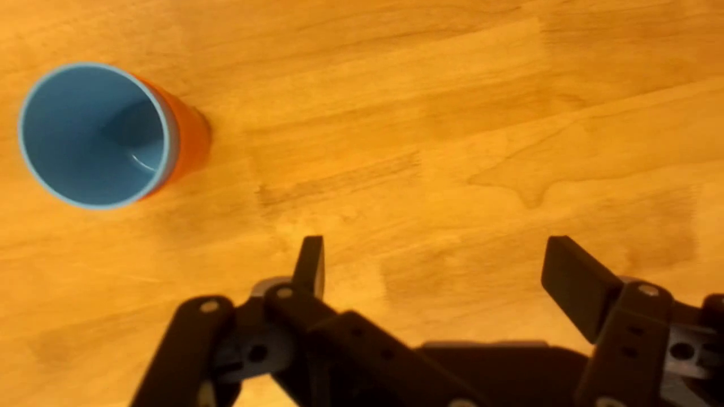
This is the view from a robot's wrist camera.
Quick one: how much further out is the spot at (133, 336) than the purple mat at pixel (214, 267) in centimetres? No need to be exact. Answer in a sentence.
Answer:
The camera can't see the purple mat from here.
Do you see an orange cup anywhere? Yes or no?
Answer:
yes
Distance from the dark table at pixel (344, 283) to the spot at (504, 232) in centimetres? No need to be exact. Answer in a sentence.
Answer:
There isn't a dark table in this view.
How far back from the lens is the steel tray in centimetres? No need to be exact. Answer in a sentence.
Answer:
No steel tray in view, so I can't say.
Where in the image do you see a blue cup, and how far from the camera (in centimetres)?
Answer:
(85, 135), 25 centimetres
